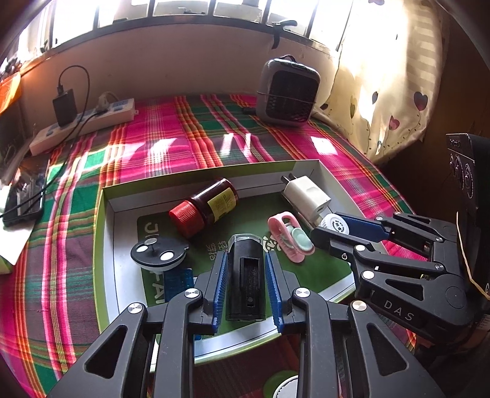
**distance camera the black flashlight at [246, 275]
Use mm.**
about 118mm

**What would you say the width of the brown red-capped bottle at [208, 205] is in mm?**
about 28mm

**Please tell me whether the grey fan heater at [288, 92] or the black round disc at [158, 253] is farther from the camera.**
the grey fan heater

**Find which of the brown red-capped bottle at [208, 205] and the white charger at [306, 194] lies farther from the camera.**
the white charger

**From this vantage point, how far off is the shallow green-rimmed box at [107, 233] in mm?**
about 130mm

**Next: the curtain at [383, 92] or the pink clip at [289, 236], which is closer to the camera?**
the pink clip

